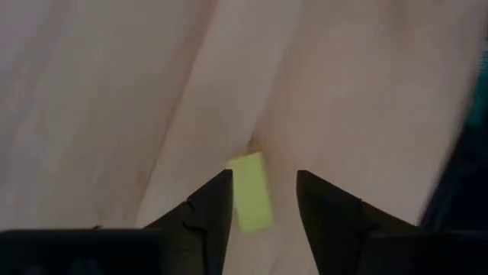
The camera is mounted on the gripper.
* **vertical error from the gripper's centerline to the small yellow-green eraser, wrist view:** down by 1 inch
